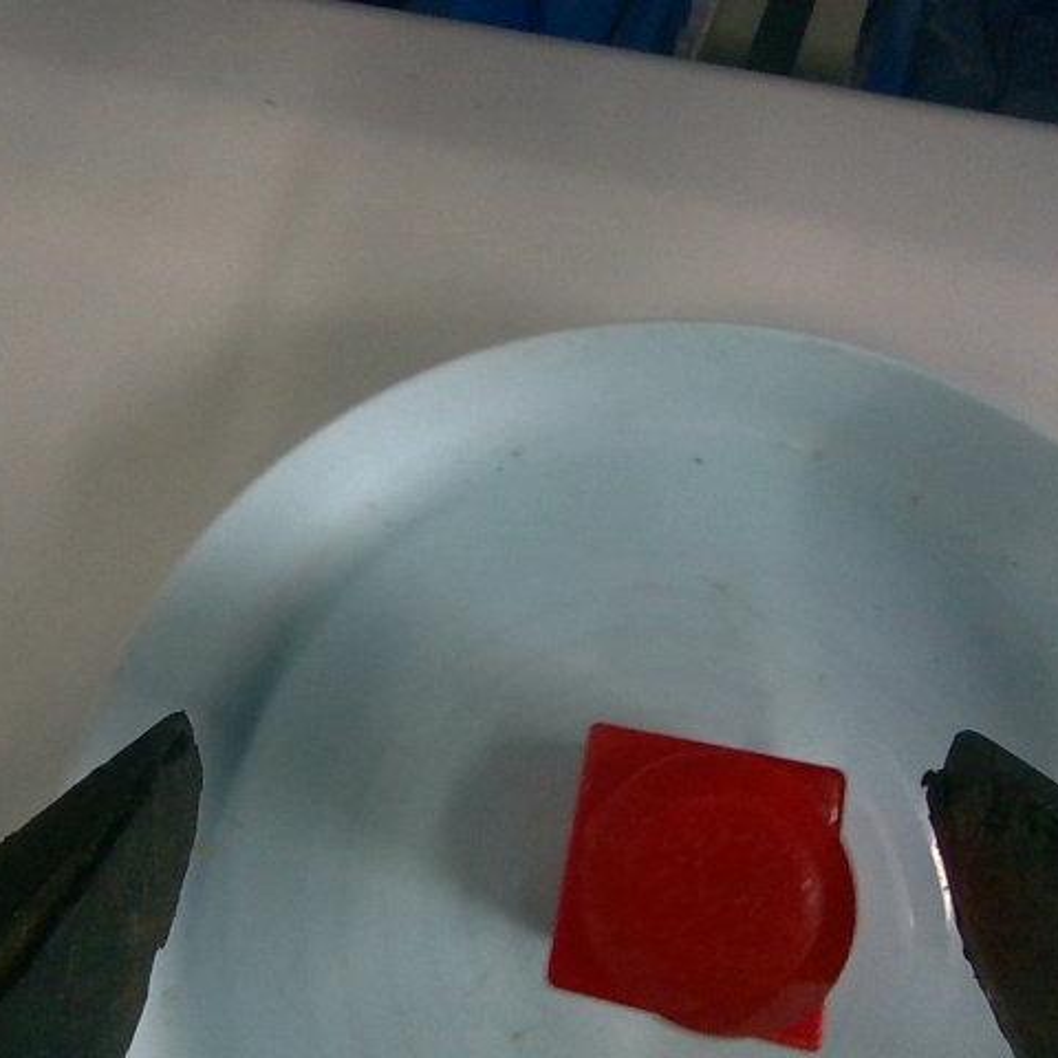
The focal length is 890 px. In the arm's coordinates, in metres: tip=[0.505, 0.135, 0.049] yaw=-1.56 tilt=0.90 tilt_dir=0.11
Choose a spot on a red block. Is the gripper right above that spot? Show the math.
Red block: pixel (708, 907)
Going straight down, the gripper lands at: (575, 786)
Error right in the picture ~ 0.015 m
Error up in the picture ~ -0.017 m
Picture right, in the arm's axes = (cos(yaw), sin(yaw)) = (cos(-1.56), sin(-1.56)) = (0.011, -1.000)
Picture up, in the arm's axes = (-sin(yaw), cos(yaw)) = (1.000, 0.011)
Move = error right * picture right + error up * picture up = 0.015 * (0.011, -1.000) + (-0.017) * (1.000, 0.011) = (-0.017, -0.015) m
Goal = tip + move = (0.505, 0.135) + (-0.017, -0.015) = (0.488, 0.120) m
Length of the move = sqrt((-0.017)**2 + (-0.015)**2) = 0.023 m
Lined up (within 0.02 m)? 0.023 >= 0.02, so no
